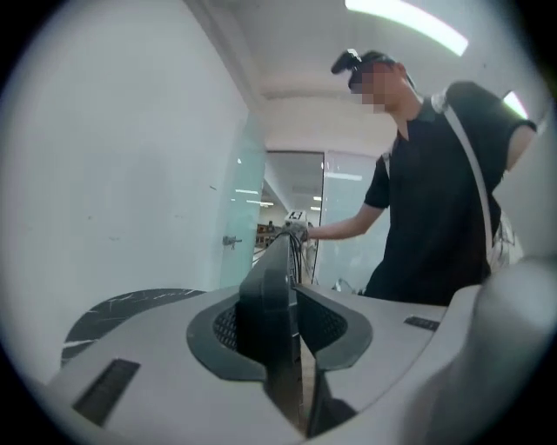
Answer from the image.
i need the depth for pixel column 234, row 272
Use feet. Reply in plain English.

The depth is 4.8 ft.

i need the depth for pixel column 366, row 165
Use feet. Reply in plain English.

The depth is 5.5 ft.

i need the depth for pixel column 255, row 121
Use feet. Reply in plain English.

The depth is 5.2 ft.

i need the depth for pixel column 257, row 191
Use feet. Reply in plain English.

The depth is 6.3 ft.

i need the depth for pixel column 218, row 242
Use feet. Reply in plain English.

The depth is 3.8 ft.

